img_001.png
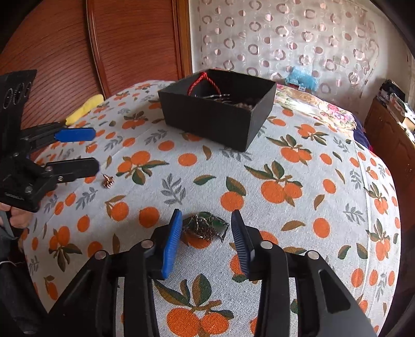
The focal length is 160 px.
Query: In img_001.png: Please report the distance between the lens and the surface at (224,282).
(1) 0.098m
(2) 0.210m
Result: 1
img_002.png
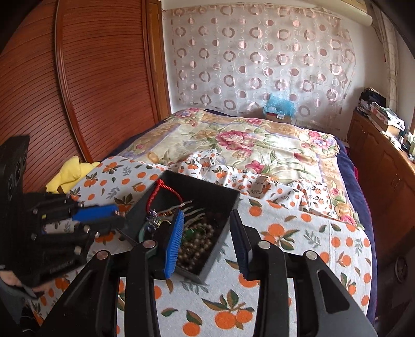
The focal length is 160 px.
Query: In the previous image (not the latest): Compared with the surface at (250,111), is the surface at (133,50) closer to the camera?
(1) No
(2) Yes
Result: 1
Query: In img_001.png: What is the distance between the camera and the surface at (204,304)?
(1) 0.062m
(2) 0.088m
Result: 2
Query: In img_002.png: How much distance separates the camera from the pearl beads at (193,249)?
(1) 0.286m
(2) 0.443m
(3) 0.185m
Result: 3
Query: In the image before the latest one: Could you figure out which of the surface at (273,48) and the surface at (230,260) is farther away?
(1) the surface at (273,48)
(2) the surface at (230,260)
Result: 1
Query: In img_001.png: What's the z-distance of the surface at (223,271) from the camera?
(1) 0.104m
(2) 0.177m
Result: 1
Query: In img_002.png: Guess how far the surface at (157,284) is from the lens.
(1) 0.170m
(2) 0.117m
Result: 1
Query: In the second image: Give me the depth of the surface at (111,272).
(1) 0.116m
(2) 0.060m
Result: 2
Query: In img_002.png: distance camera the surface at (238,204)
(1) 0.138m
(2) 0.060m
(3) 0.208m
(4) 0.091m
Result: 3
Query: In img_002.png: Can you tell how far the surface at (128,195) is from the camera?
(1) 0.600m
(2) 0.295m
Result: 2
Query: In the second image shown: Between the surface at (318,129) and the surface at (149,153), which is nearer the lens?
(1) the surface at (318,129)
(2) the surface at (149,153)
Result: 2
